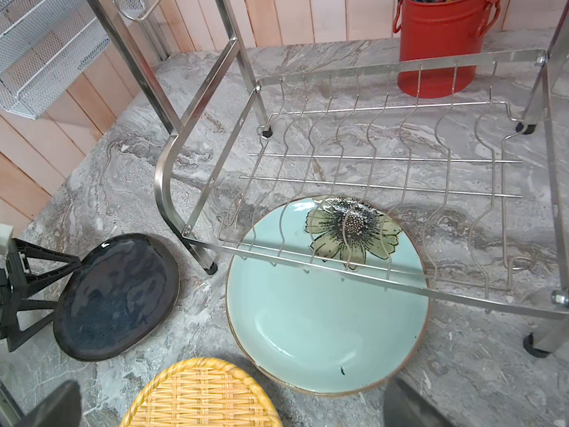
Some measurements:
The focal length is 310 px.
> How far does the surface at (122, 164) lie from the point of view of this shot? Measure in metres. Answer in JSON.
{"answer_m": 0.56}
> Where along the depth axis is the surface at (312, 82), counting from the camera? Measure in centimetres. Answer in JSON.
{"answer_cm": 55}
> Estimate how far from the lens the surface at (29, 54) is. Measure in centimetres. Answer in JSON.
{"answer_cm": 49}
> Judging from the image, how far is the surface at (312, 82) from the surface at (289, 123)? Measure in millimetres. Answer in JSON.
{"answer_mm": 96}
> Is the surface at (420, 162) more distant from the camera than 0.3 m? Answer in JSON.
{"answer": true}
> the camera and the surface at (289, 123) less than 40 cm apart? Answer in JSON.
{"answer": false}
